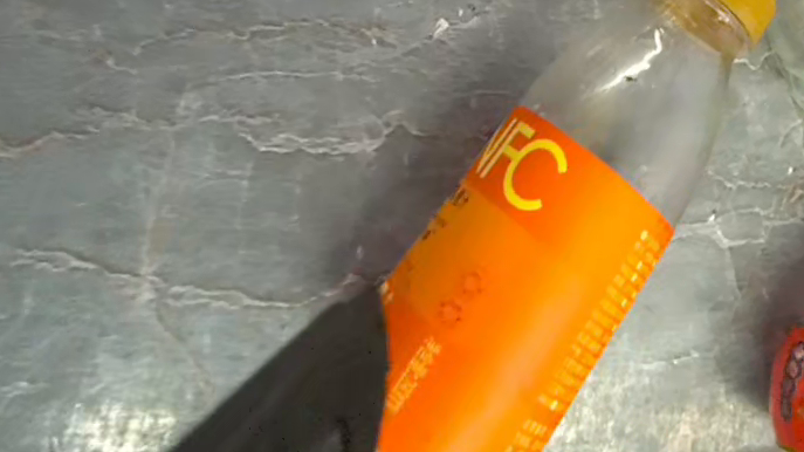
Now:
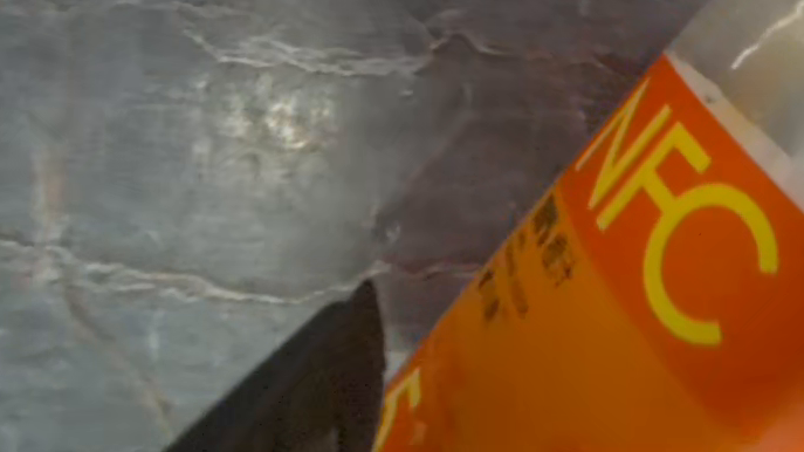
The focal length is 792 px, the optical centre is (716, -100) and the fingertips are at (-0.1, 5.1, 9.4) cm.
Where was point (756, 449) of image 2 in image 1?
[567, 264]
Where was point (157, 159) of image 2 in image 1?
[219, 215]
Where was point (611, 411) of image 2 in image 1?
[490, 252]
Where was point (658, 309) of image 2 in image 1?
[511, 200]
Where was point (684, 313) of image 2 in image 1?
[523, 198]
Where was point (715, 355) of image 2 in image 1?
[539, 213]
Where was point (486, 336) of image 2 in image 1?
[425, 245]
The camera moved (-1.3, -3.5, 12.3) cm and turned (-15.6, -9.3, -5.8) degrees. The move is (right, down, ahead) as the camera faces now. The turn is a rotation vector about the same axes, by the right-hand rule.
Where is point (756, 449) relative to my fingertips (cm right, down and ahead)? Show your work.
Match in image 1: (567, 264)
Lens distortion: small
With the camera's turn undone = (567, 264) rotated by (15.6, 9.3, 5.8) degrees = (682, 14)
Parallax in y = 14 − 449 = -435 px
Pixels from centre = 14 − (-100) = 114 px
Depth = (focal length × move down − pixels from centre × move ahead) ÷ parallax = (792 × (-3.5) − 114 × 12.3) ÷ (-435) = (-2772 − 1402.2) ÷ (-435) = -4174.2 ÷ (-435) = 9.6 cm
Right of the camera ≈ 0.5 cm
Down from the camera ≈ 6.2 cm
From the fingertips = (right, down, depth) − fingertips = (0.5, 6.2, 9.6) − (-0.1, 5.1, 9.4) = (0.6, 1.1, 0.2) cm
Is that point where the fingertips would close? maybe
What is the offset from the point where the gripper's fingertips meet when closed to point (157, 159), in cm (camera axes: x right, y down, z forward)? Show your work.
Match in image 1: (219, 215)
Lens distortion: small
With the camera's turn undone = (219, 215) rotated by (15.6, 9.3, 5.8) degrees = (390, -68)
Parallax in x = 390 − 157 = 233 px
Pixels from centre = 390 − 716 = -326 px
Depth = (focal length × move right − pixels from centre × move ahead) ÷ parallax = (792 × (-1.3) − (-326) × 12.3) ÷ 233 = (-1029.6 − (-4009.8)) ÷ 233 = 2980.2 ÷ 233 = 12.8 cm
Right of the camera ≈ -9.1 cm
Down from the camera ≈ 3.9 cm
From the fingertips = (right, down, depth) − fingertips = (-9.1, 3.9, 12.8) − (-0.1, 5.1, 9.4) = (-9.0, -1.2, 3.4) cm
Is that point where the fingertips would close? no
